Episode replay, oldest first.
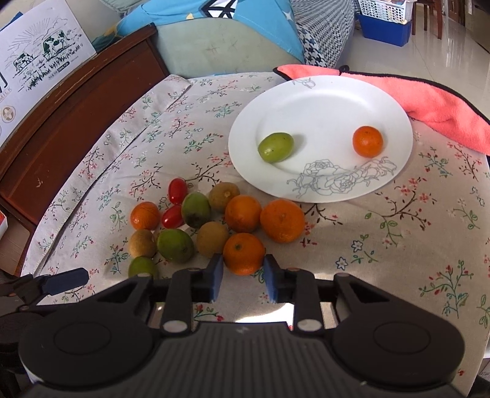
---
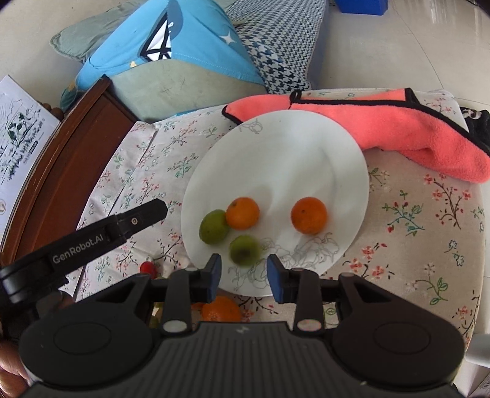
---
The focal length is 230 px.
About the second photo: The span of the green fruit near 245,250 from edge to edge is 2.8 centimeters.
